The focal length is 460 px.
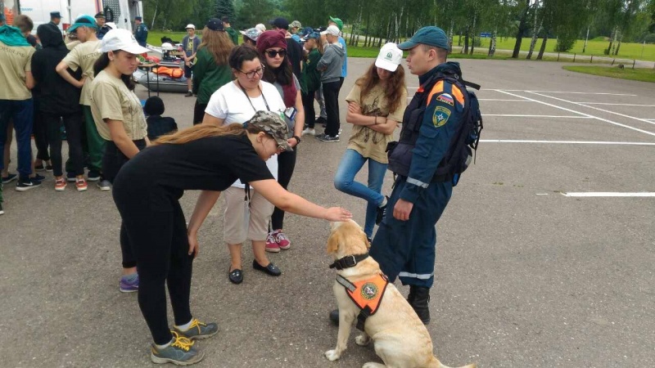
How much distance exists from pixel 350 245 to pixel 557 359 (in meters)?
1.61

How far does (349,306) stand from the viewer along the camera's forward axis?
114 inches

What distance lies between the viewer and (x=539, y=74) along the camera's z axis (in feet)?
81.5

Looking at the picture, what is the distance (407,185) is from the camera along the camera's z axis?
2.99 metres

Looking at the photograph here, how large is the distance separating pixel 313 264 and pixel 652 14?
30269mm

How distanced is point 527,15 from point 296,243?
45193 millimetres

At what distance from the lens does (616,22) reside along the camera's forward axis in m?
41.1

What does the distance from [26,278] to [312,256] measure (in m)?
2.40

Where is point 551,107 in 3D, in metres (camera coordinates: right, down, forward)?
(6.62, -2.26, 13.63)

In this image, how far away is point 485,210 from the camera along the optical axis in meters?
5.72

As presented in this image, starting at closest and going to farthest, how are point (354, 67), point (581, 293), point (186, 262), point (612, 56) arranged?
1. point (186, 262)
2. point (581, 293)
3. point (354, 67)
4. point (612, 56)

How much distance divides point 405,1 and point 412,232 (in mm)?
47453

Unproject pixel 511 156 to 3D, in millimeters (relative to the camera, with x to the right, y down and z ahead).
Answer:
(3301, -493, 8281)

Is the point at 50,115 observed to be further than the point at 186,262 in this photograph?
Yes

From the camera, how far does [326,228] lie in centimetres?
502

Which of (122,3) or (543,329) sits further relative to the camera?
(122,3)

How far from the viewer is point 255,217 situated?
12.7 feet

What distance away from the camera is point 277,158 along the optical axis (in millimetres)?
4215

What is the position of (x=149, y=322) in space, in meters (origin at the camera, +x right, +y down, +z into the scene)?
(-1.07, 0.83, 2.76)

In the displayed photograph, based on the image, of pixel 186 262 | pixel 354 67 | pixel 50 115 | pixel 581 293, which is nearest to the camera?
pixel 186 262

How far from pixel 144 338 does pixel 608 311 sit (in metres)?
3.51

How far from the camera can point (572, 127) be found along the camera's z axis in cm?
1073

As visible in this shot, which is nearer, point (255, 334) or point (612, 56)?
point (255, 334)
